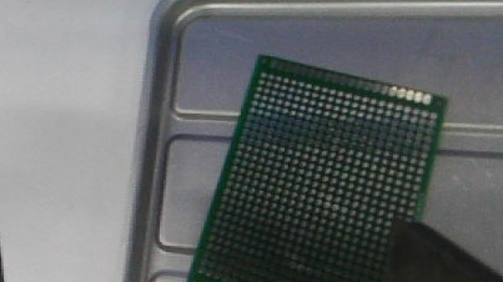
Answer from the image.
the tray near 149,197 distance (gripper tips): 9 centimetres.
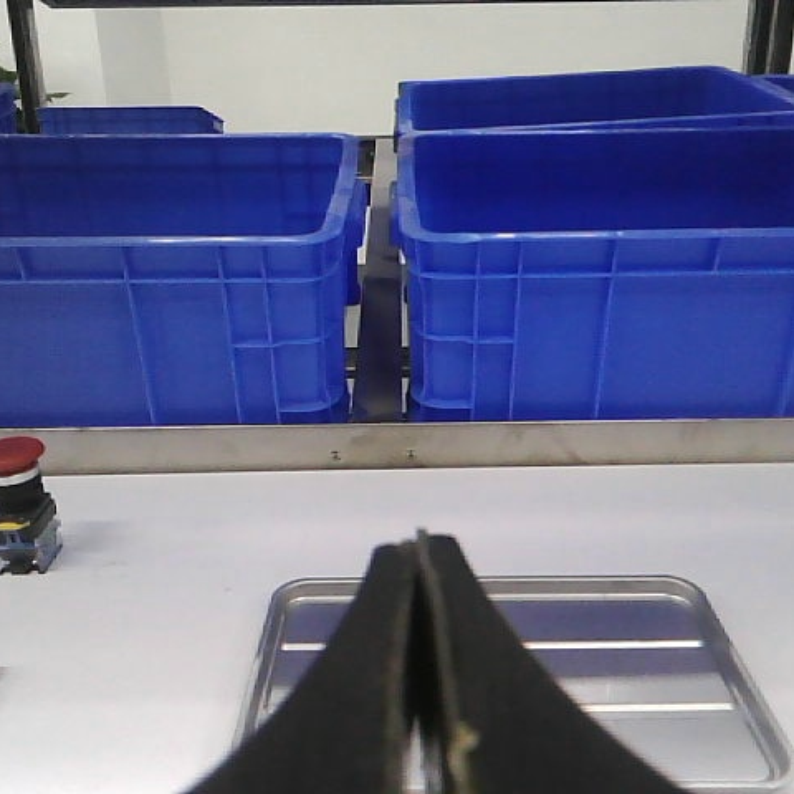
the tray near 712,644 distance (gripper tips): 36 centimetres.
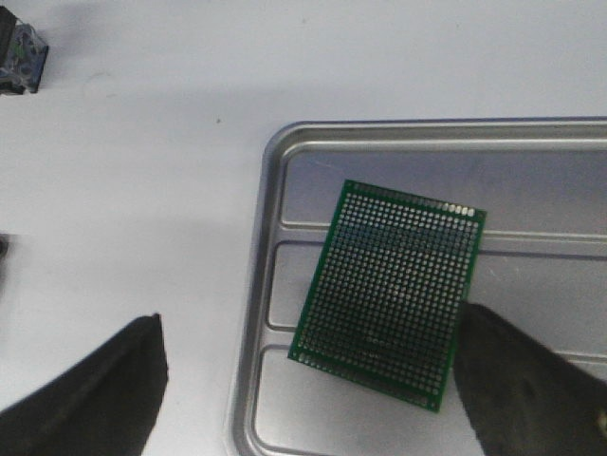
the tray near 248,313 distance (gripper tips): 9 centimetres.
